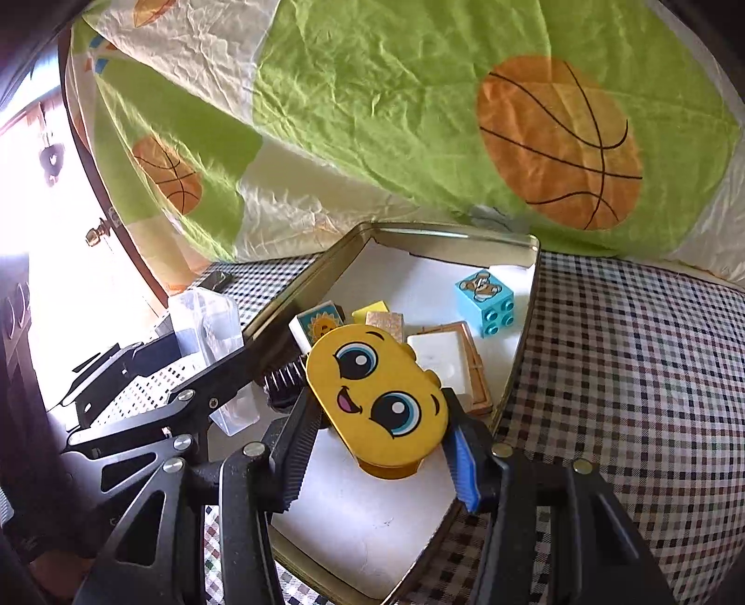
Q1. How much jaw opening does the yellow smiley-face toy at pixel <386, 406> require?
A1. 1.4 in

Q2. What is the distance between the camera and the yellow smiley-face toy at pixel <386, 406>?
A2. 3.7 in

